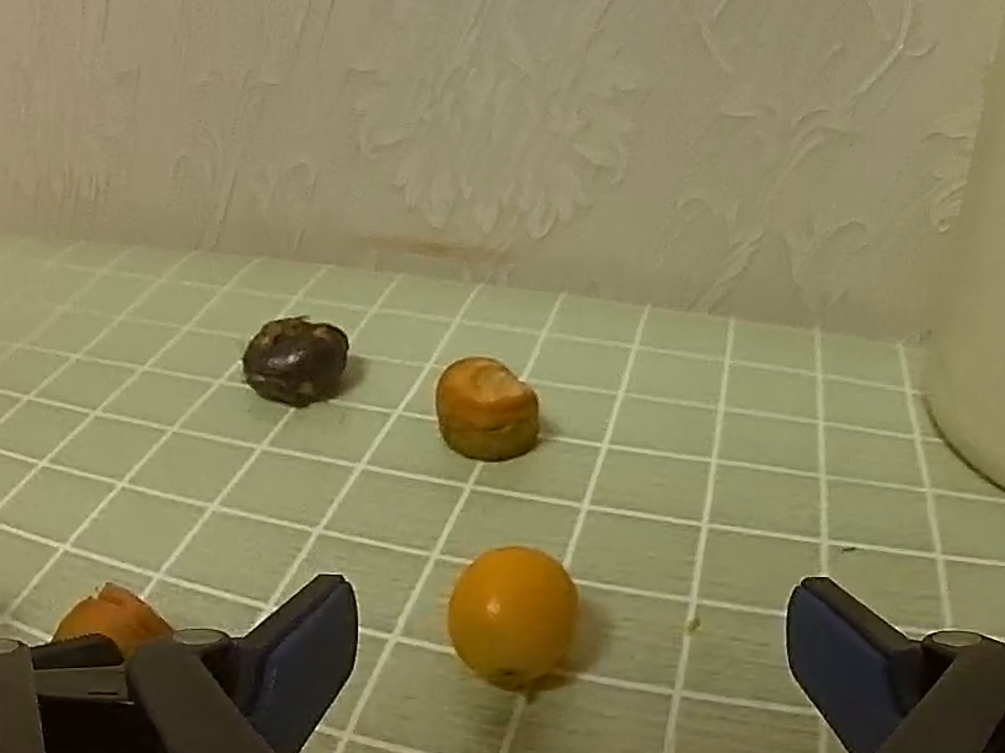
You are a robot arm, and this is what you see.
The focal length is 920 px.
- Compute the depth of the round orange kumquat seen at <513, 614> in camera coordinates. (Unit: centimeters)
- 21.4 cm.
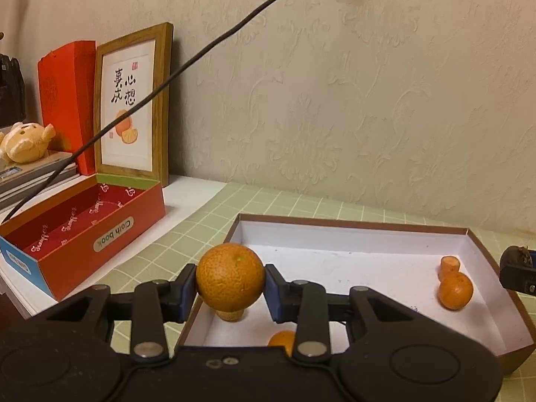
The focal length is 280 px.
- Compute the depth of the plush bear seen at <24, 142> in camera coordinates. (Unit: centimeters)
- 56.9 cm.
